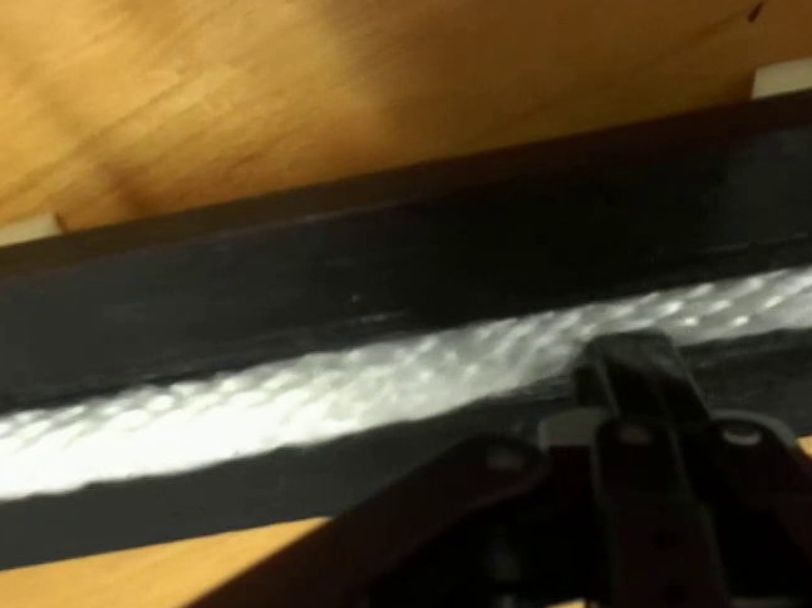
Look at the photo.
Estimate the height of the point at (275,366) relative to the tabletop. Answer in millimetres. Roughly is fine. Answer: 56 millimetres
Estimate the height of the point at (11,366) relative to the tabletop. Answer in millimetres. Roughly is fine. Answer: 57 millimetres
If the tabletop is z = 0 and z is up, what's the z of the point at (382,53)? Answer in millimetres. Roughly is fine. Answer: 0 millimetres
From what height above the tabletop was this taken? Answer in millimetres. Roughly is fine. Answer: 193 millimetres
